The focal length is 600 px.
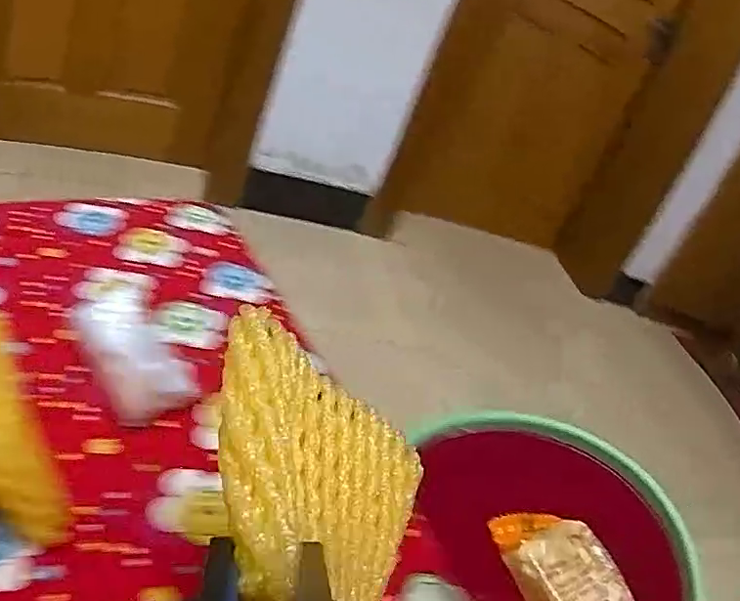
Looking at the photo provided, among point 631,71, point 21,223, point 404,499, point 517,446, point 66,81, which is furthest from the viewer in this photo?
point 631,71

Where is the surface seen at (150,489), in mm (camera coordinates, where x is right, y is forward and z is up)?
(-87, 219, -74)

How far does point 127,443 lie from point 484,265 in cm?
176.3

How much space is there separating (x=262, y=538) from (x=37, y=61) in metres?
1.722

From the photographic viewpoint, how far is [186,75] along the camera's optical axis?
154.4cm

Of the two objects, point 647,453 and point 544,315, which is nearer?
point 647,453

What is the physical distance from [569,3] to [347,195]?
95.7 cm

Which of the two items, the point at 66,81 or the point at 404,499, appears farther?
the point at 66,81

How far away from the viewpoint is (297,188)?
162.1 cm

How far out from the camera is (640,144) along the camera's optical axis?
192.3 centimetres

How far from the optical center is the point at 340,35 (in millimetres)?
1380

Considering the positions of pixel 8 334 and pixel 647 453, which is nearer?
pixel 8 334

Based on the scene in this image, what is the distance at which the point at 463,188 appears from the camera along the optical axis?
2002 mm

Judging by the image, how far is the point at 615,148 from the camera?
2.030 metres

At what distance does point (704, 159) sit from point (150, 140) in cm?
177.0

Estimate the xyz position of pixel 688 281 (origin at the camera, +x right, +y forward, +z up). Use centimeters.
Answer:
(124.2, 211.1, 11.8)

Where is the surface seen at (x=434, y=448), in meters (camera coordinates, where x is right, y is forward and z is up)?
(0.044, 0.386, -0.095)

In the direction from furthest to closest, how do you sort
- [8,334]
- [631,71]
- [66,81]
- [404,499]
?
[631,71], [66,81], [8,334], [404,499]

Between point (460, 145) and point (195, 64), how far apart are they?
0.854m

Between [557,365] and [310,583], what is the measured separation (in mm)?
1620

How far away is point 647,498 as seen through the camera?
38.2cm

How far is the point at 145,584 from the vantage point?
0.186 m

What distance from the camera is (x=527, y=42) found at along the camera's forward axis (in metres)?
1.717
